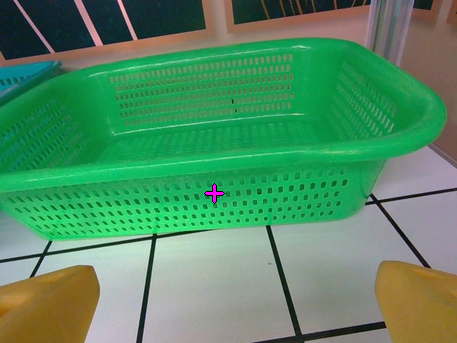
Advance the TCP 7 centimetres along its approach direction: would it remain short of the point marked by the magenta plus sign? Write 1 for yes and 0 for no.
1
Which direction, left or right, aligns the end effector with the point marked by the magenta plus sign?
Left
